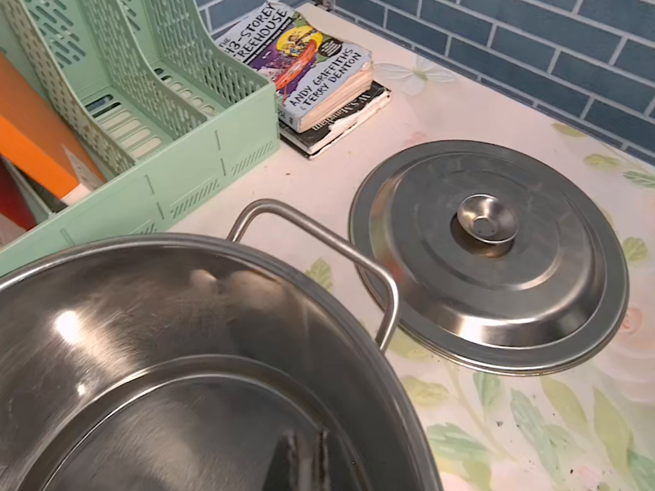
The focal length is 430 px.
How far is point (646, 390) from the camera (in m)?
0.352
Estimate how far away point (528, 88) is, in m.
0.626
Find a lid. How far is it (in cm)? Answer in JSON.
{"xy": [547, 263], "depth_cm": 40.2}
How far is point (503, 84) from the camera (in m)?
0.650
